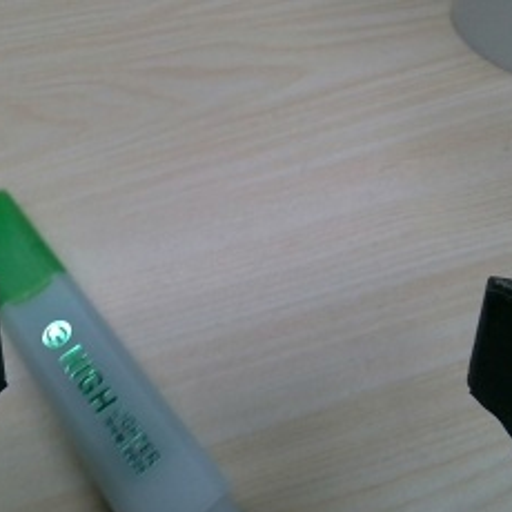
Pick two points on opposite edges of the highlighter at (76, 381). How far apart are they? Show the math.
True size ≈ 2.2 cm
Opposite edges: (50, 399), (125, 351)
Size in pixels = √((125 − 50)² + (399 − 351)²) = 89 px
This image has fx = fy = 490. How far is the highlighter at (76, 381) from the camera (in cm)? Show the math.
Distance from the camera = focal length × true size / size in pixels = 490 × 2.2 / 89 = 12.1 cm
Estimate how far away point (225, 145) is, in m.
0.182
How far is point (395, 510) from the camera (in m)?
0.121
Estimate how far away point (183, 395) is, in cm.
13.5
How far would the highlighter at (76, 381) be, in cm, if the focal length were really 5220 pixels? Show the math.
Distance from the camera = focal length × true size / size in pixels = 5220 × 2.2 / 89 = 129.0 cm
